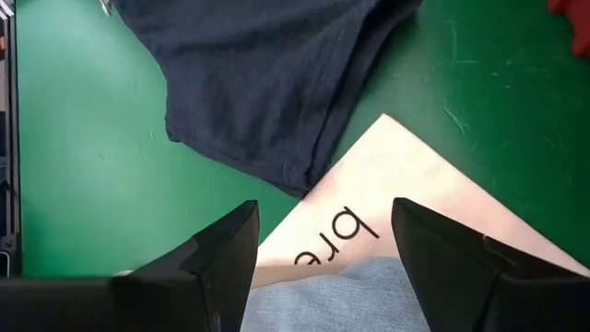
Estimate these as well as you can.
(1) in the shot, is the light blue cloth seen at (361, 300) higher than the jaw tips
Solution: No.
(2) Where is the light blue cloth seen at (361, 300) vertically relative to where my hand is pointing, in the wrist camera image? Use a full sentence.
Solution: In the gripper frame, the vertical correction needed to align with the light blue cloth seen at (361, 300) is 6.0 cm down.
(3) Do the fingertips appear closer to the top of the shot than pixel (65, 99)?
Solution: No.
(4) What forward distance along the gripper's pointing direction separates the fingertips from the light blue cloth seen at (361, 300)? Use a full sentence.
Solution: The remaining forward travel before the fingers are even with the light blue cloth seen at (361, 300) is 2.2 cm.
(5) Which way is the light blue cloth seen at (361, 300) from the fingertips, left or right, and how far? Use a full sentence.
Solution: To line the gripper up with the light blue cloth seen at (361, 300), it needs to move 2.4 cm right.
